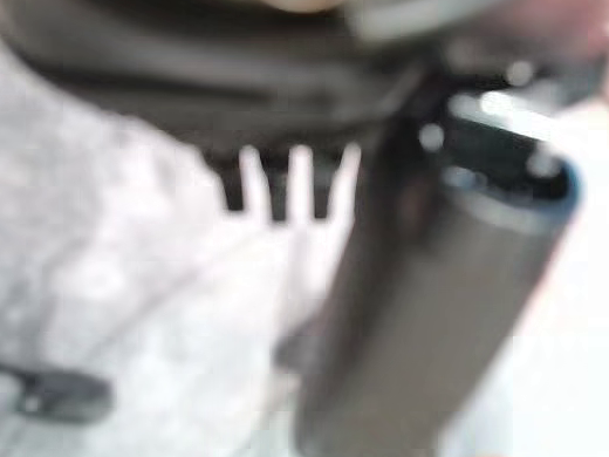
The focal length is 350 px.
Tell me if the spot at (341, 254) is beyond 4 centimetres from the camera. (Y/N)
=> Y
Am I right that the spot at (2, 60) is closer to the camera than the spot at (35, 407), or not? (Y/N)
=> N
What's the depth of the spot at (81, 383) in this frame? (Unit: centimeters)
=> 41.3
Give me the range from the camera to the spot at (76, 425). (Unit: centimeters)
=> 41.5
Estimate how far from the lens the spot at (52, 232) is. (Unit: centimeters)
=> 47.5
